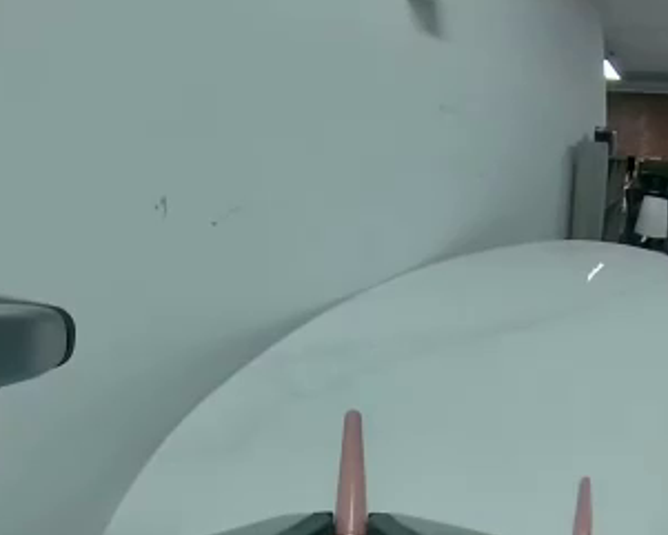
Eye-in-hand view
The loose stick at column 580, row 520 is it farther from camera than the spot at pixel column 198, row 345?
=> no
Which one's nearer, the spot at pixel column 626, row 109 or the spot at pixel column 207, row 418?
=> The spot at pixel column 207, row 418, by the look of it.
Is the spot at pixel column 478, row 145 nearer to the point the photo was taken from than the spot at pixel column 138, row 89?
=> no
